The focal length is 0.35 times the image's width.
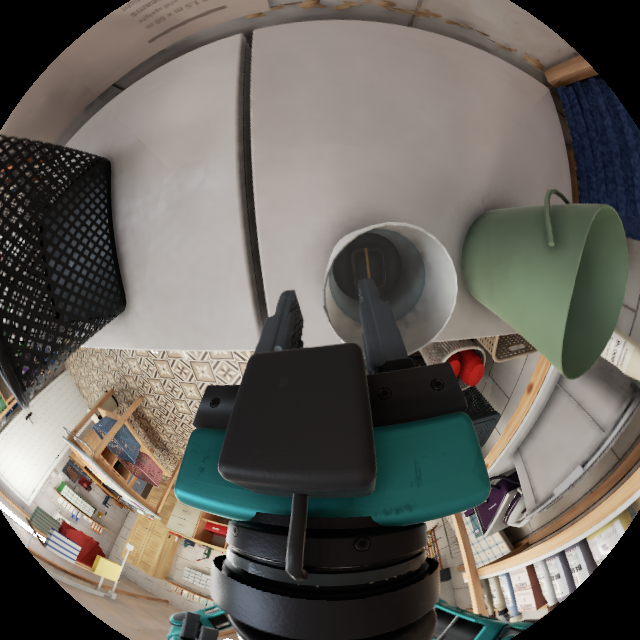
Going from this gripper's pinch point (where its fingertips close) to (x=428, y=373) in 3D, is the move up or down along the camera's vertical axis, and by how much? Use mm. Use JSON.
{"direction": "down", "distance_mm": 31}

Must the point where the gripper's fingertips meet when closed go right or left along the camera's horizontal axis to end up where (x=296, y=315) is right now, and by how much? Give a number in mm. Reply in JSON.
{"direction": "left", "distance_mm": 22}

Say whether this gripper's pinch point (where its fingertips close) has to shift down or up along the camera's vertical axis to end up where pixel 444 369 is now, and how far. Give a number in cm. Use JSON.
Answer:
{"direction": "down", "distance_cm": 3.0}

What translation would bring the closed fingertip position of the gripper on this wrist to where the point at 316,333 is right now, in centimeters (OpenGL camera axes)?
(-1.2, -3.2, -15.7)

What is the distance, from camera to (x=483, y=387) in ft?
3.610

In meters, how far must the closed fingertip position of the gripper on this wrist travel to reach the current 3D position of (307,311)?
0.147

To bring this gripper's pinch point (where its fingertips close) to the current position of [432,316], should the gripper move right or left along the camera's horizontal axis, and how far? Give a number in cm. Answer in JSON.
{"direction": "right", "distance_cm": 8.7}

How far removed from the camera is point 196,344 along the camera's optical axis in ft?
1.089

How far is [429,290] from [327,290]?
0.094 meters

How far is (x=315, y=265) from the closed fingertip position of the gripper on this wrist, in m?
0.133

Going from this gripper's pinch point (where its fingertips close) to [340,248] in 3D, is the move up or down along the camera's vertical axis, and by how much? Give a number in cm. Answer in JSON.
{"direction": "up", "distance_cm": 3.1}

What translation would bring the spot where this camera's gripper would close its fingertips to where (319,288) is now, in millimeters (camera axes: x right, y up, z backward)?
(-7, 28, -132)

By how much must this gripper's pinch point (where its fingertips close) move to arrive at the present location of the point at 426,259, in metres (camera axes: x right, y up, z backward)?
(0.086, 0.039, -0.018)

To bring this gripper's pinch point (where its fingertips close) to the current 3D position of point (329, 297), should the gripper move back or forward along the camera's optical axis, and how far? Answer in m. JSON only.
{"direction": "forward", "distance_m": 0.023}

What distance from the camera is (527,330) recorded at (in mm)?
153

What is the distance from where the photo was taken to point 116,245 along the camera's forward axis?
265mm

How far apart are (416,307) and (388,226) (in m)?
0.090

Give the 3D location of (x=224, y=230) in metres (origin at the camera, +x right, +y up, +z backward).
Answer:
(-0.126, 0.118, -0.262)

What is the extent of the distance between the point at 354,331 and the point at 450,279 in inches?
3.54

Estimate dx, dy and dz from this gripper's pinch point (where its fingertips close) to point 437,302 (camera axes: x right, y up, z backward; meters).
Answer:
(0.091, 0.001, -0.011)
